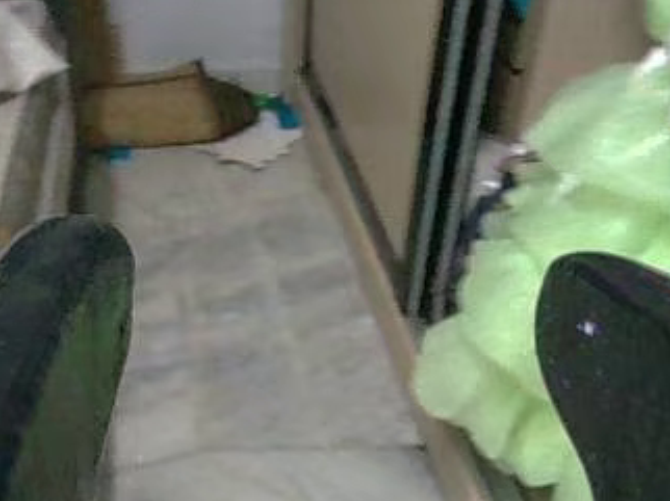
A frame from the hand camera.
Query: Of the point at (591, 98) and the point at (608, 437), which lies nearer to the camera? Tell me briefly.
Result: The point at (608, 437), by the look of it.
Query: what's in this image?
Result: A blurry gripper view of a narrow strip of pale tiled floor beside a sliding-door cabinet, with ruffled light green fabric on the right and a brown cardboard-like object at the far end.
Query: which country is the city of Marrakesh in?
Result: Morocco
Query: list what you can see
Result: Two dark gripper fingers, ruffled green fabric, a sliding door, a brown cardboard-like object, some white and blue-green scraps, and a tiled floor.
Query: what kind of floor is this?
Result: pale, marble-like tile
